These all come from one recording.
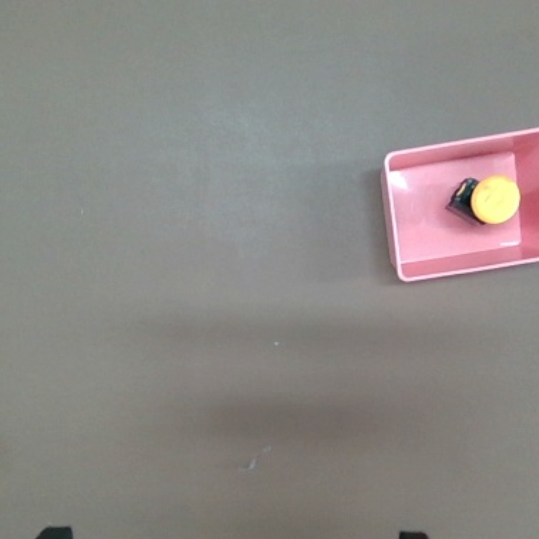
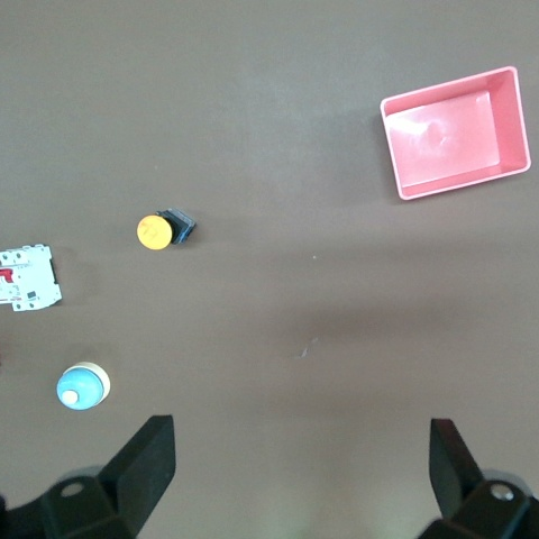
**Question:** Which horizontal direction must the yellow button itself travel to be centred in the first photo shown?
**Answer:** Left.

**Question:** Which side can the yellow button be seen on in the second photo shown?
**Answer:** Left.

